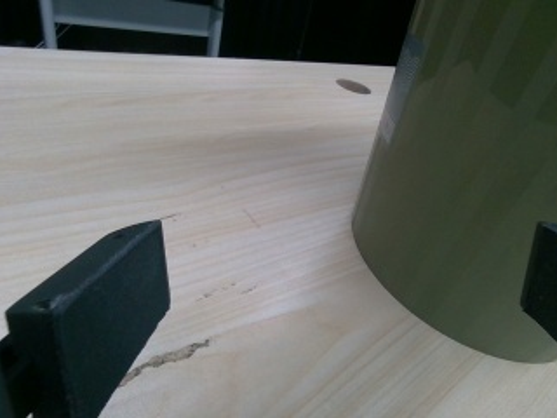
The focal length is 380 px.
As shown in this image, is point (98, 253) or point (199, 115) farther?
point (199, 115)

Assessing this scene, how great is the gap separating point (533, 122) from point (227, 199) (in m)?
0.169

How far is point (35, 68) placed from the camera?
325 mm

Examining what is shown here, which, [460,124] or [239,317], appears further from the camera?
[239,317]

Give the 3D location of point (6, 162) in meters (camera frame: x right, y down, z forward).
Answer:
(-0.152, -0.026, 0.224)

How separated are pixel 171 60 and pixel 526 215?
0.383 metres

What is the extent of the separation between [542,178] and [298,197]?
0.153 m

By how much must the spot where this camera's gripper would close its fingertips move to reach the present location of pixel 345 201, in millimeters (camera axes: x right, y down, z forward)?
(29, -12, 159)

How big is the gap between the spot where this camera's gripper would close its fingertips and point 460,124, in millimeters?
75

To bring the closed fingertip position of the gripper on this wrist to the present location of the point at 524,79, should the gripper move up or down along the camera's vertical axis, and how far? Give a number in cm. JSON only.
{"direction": "up", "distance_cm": 5.1}

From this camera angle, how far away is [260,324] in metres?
0.172

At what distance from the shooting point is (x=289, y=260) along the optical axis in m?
0.209

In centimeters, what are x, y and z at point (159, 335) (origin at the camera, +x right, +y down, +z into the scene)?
(-4.8, 5.2, 15.9)

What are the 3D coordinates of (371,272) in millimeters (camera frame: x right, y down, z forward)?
(54, 37, 215)

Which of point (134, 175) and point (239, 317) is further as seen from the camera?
point (134, 175)

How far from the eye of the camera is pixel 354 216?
24.0 centimetres

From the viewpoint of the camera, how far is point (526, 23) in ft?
0.384

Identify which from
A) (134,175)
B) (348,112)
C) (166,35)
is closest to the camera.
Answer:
(134,175)

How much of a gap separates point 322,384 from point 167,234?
109 mm

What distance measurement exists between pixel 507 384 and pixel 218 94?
325 millimetres

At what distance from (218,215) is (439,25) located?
0.493ft

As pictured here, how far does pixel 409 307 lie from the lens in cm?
19.6

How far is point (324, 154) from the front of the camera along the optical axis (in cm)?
32.1

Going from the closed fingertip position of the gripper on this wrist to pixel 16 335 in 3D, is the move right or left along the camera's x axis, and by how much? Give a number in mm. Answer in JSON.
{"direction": "left", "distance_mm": 59}

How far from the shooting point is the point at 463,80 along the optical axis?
0.139 m

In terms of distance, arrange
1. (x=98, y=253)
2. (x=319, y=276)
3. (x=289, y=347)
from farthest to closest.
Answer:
1. (x=319, y=276)
2. (x=289, y=347)
3. (x=98, y=253)

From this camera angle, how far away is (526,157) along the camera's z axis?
13.2 cm
